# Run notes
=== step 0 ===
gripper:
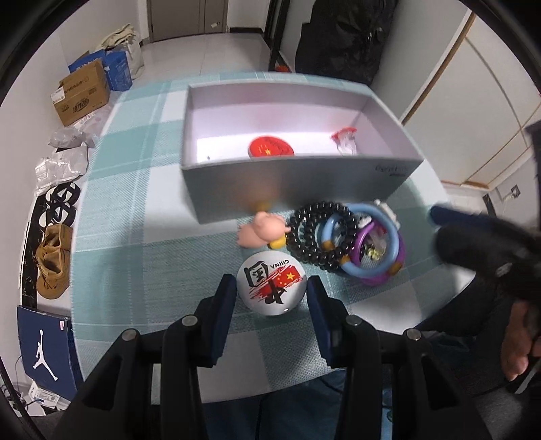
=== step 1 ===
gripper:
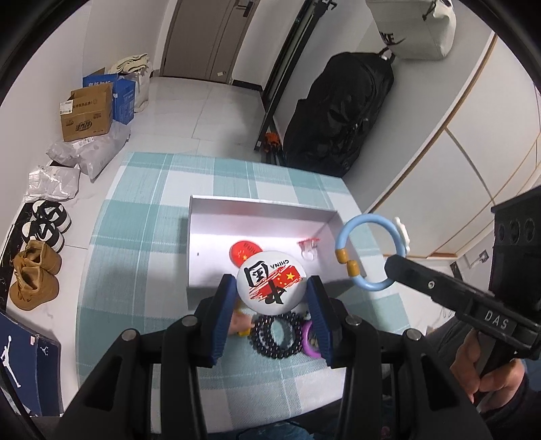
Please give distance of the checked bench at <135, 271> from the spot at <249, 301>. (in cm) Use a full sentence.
Taking depth into account, the checked bench at <135, 271> and the spot at <249, 301> are 14.9 cm apart.
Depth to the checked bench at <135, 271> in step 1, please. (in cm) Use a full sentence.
The scene depth at the checked bench at <135, 271> in step 1 is 18.5 cm.
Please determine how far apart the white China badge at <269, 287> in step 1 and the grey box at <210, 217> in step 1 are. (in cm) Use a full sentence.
The grey box at <210, 217> in step 1 lies at a distance from the white China badge at <269, 287> in step 1 of about 13.3 cm.
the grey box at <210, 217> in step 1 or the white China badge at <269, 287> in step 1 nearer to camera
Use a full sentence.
Between the grey box at <210, 217> in step 1 and the white China badge at <269, 287> in step 1, the one more in the foreground is the white China badge.
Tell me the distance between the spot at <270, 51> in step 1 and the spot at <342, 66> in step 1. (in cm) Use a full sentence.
A straight line from the spot at <270, 51> in step 1 to the spot at <342, 66> in step 1 would be 195.1 cm long.
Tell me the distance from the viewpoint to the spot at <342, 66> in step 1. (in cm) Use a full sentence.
The scene depth at the spot at <342, 66> in step 1 is 40.8 cm.
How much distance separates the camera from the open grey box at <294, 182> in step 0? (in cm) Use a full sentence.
Measured from the camera, the open grey box at <294, 182> in step 0 is 13.0 cm away.
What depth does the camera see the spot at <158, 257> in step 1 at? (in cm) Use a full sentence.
The scene depth at the spot at <158, 257> in step 1 is 20.5 cm.
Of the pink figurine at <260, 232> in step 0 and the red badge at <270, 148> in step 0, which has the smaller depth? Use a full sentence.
Between the pink figurine at <260, 232> in step 0 and the red badge at <270, 148> in step 0, the lens is nearest to the pink figurine.
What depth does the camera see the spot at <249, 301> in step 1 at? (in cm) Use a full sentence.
Seen from the camera, the spot at <249, 301> in step 1 lies at a depth of 11.4 cm.
